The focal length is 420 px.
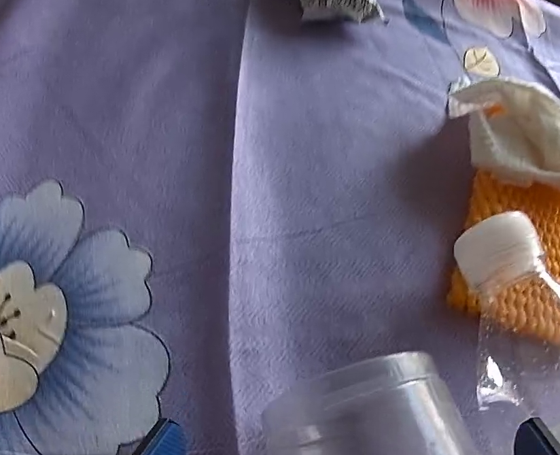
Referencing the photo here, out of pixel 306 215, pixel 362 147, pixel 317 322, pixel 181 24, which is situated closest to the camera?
pixel 317 322

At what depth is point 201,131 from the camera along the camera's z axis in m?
0.18

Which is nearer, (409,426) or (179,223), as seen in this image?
(409,426)

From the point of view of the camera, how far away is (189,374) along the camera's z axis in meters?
0.13

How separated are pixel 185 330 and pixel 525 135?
17.7 centimetres

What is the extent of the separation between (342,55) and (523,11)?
22.6cm

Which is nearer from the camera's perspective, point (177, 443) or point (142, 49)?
point (177, 443)

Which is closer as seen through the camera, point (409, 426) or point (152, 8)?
point (409, 426)

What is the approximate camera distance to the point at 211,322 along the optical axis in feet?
0.46

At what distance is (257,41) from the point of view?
220 millimetres

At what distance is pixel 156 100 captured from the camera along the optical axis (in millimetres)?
189

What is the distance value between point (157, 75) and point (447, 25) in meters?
0.22

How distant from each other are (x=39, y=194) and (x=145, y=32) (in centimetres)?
11.1

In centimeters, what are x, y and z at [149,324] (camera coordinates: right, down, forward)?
(-4.6, 3.1, 13.8)

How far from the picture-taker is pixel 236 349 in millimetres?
136

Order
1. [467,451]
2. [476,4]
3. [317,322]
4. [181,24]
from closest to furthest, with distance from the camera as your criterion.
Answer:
[467,451]
[317,322]
[181,24]
[476,4]

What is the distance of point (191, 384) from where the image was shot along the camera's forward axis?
129 mm

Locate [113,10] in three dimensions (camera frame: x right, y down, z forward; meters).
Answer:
(-0.104, -0.135, 0.217)

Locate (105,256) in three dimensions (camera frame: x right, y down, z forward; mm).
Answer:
(-66, 8, 148)

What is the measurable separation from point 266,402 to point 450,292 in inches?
3.35

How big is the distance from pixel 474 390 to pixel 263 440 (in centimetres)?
8.4

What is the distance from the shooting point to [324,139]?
0.629 ft

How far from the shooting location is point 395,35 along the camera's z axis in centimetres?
25.4
